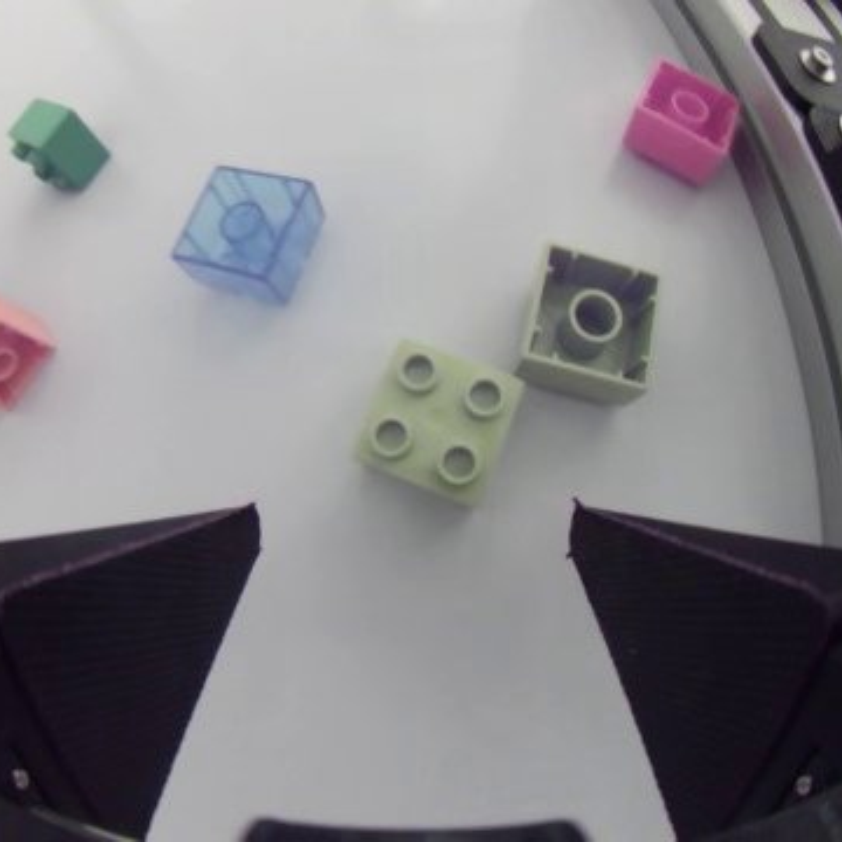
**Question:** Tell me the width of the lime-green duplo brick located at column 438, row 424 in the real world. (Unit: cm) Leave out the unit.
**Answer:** 3.0

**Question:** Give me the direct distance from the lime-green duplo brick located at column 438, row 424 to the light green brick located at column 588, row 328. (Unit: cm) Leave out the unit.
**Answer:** 4.8

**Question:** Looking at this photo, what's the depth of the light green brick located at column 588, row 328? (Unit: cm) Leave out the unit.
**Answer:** 13.2

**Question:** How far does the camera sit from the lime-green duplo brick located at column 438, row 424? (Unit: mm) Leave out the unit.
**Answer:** 119

